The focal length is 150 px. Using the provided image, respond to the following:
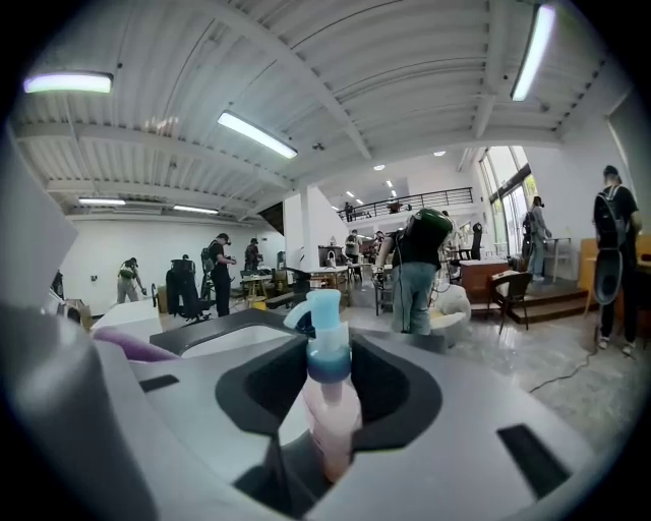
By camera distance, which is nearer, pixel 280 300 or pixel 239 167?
pixel 280 300

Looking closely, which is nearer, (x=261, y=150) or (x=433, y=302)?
(x=433, y=302)

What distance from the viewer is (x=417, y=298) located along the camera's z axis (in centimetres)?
114.5

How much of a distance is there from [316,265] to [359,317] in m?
1.570

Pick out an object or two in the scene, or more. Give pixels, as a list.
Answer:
- pale pink bottle [331, 417]

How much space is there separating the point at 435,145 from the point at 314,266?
3263 millimetres

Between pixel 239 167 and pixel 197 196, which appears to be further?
pixel 197 196

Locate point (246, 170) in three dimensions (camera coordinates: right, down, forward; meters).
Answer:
(-1.566, -1.721, 2.461)

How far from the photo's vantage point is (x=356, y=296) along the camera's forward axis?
113.17 inches

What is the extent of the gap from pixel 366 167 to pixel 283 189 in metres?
2.120

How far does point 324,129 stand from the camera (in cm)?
192.0

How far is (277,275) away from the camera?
3.968 meters

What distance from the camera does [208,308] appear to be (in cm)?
196.9

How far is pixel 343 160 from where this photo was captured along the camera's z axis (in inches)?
107.07

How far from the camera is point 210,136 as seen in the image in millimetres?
1567

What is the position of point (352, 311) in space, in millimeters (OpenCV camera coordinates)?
(402, 884, 2589)

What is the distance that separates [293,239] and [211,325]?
3.689 m

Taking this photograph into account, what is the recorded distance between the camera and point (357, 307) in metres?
2.773
